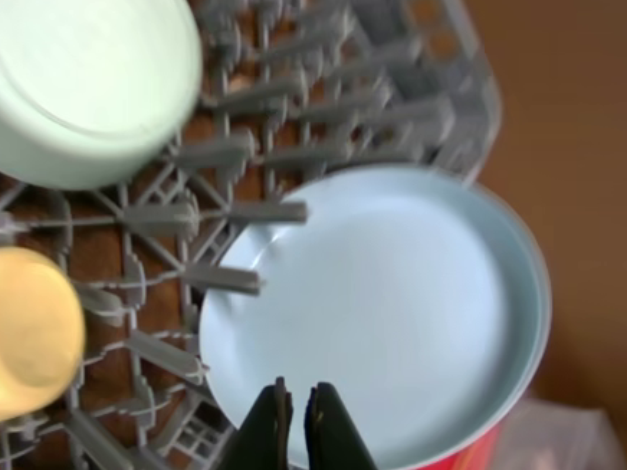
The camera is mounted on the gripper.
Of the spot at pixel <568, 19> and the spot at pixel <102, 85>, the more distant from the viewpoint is the spot at pixel <568, 19>.
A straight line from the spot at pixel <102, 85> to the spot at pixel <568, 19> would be 40.9 cm long.
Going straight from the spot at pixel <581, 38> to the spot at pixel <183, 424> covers 46.1 cm.
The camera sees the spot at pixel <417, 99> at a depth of 42.7 cm.
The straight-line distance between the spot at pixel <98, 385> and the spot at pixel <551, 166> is 52.6 cm.
